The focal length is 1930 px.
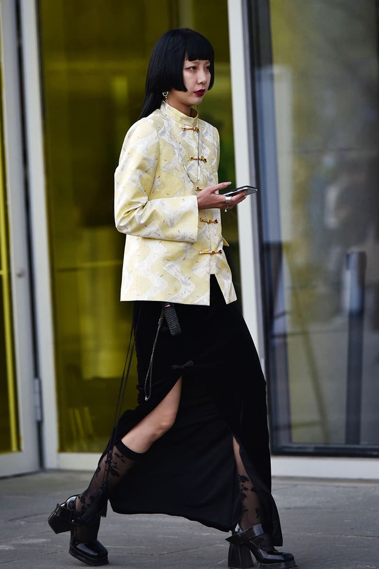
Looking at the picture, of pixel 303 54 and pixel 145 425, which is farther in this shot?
pixel 303 54

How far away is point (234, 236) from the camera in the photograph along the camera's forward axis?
10.2 m

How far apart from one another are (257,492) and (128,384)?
493 cm

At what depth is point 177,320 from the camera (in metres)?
6.11

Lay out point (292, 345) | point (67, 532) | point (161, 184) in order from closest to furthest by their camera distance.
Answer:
point (161, 184) → point (67, 532) → point (292, 345)

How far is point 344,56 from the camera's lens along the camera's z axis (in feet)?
36.8

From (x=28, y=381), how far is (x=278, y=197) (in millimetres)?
1962

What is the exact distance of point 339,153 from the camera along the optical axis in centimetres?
1133

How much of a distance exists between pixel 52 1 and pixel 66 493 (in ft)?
10.5

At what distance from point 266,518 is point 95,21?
5734 millimetres

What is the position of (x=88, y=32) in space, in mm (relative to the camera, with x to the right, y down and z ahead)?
(-592, -1471, 11312)

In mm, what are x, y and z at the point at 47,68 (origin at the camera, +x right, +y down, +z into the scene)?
(-841, -1280, 11461)

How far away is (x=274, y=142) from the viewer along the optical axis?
1042 cm

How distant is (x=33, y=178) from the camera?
37.4 feet

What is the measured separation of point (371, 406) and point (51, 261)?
6.81ft

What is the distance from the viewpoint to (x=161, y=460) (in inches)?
249

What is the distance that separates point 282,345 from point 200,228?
4.39 meters

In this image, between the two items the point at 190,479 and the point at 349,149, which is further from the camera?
the point at 349,149

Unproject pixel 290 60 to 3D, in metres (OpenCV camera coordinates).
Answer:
(0.56, -1.23, 10.67)

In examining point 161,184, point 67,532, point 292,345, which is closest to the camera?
point 161,184

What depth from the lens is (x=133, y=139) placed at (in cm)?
607

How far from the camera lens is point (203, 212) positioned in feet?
20.3

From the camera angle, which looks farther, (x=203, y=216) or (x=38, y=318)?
(x=38, y=318)
